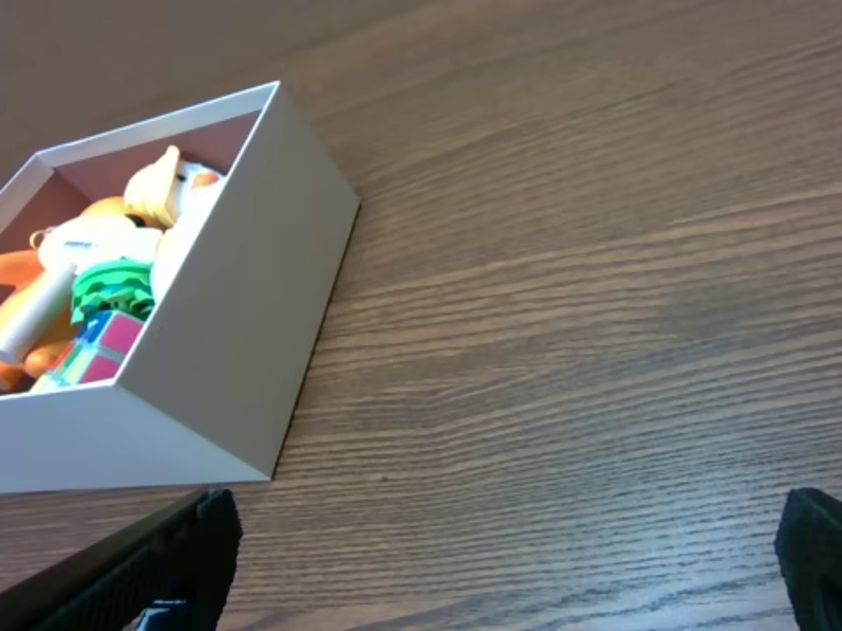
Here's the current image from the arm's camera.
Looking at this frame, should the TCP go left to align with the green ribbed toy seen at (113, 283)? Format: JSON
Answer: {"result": true}
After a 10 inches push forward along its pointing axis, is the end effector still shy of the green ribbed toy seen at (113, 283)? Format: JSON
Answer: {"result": false}
